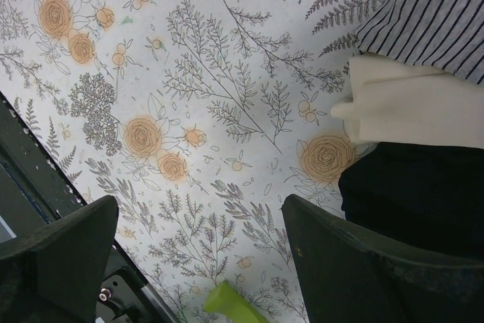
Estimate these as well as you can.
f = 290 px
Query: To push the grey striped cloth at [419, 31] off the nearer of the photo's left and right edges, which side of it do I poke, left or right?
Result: left
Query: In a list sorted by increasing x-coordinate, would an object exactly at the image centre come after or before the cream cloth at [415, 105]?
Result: before
